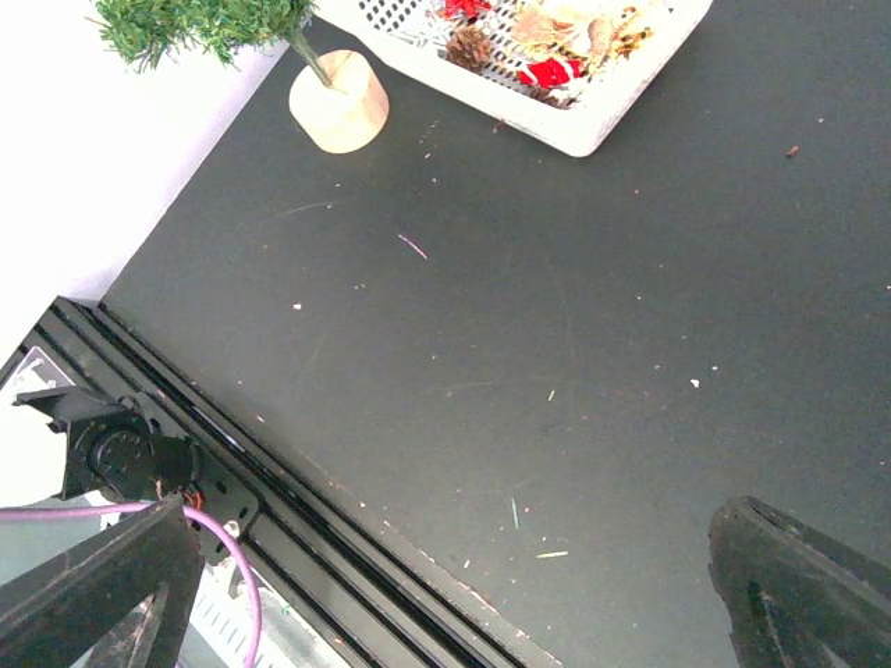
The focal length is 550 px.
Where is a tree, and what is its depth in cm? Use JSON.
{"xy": [144, 28], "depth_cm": 41.0}
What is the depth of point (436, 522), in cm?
43.5
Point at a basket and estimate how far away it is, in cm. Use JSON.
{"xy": [493, 89], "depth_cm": 42.5}
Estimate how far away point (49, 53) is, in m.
0.54
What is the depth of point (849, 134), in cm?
43.0
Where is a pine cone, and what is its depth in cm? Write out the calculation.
Position in the image: (468, 49)
Opposite edges: (451, 37), (491, 57)
Size in the image = √((491 - 451)² + (57 - 37)²) = 45 px
Real size ≈ 4.4 cm
Depth = focal length · real size / size in the image = 550 · 4.4 / 45 = 53.8 cm
